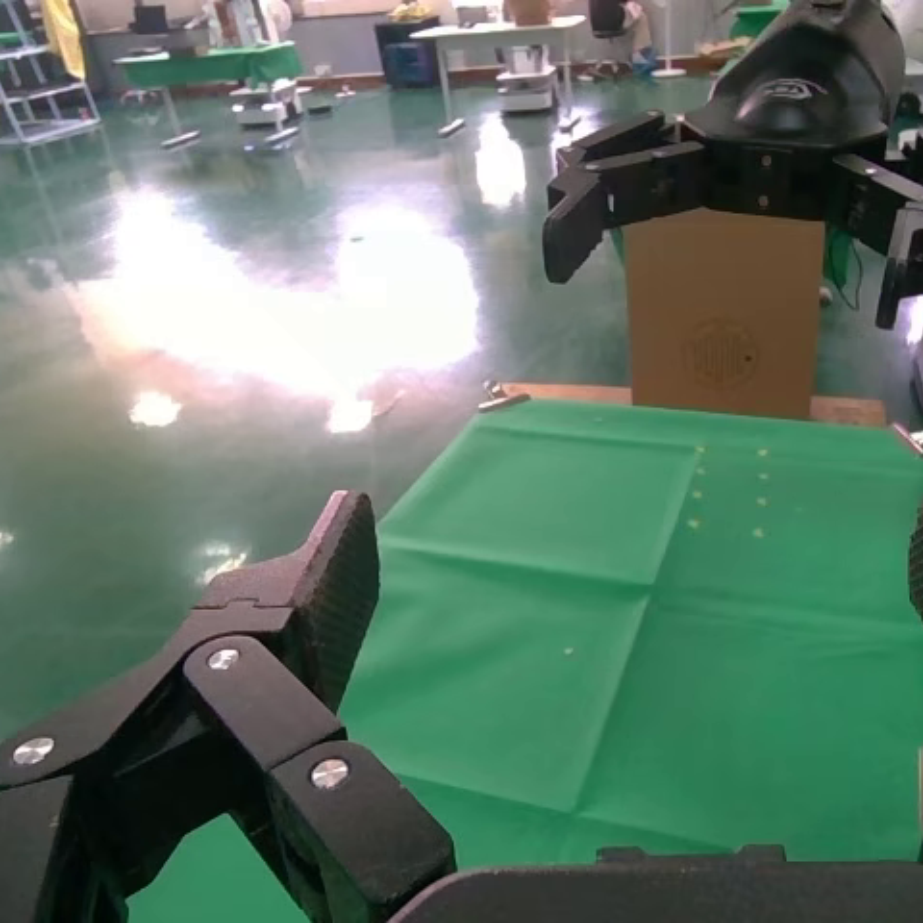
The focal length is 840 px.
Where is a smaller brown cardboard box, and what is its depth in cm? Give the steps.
Position in the image: (725, 270)
Opposite edges: (627, 306), (817, 318)
Size in pixels = √((817 - 627)² + (318 - 306)²) = 190 px
Real size ≈ 39.2 cm
Distance from the camera = focal length · real size / size in pixels = 840 · 39.2 / 190 = 173.3 cm
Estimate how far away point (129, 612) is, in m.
1.838
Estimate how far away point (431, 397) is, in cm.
260.8
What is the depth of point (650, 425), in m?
1.099
